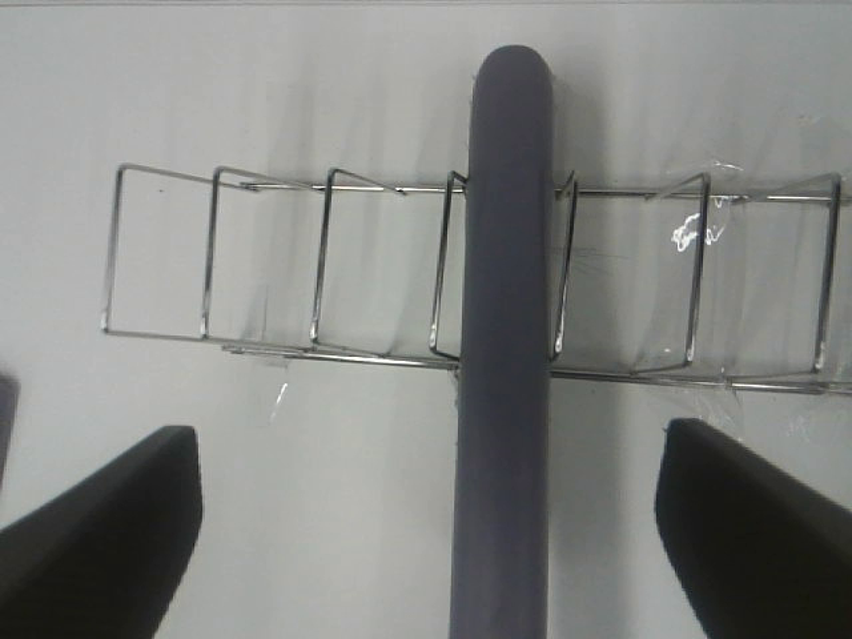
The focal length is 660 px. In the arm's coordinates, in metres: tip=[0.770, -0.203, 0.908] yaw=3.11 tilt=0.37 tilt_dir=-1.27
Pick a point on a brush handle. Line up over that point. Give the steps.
Brush handle: at (503, 333)
Spot straight below the gripper: (467, 357)
Gap right in the image ~ 0.015 m
Gap up in the image ~ 0.016 m
Image right, in the arm's axes = (cos(yaw), sin(yaw)) = (cos(3.11), sin(3.11)) = (-1.000, 0.032)
Image up, in the arm's axes = (-sin(yaw), cos(yaw)) = (-0.032, -1.000)
Move = gap right * image right + gap up * image up = 0.015 * (-1.000, 0.032) + 0.016 * (-0.032, -1.000) = (-0.016, -0.016) m
Goal = tip + move = (0.770, -0.203) + (-0.016, -0.016) = (0.754, -0.219) m
Distance to move = sqrt((-0.016)**2 + (-0.016)**2) = 0.023 m
Already lined up (within 0.02 m)? 0.023 >= 0.02, so no
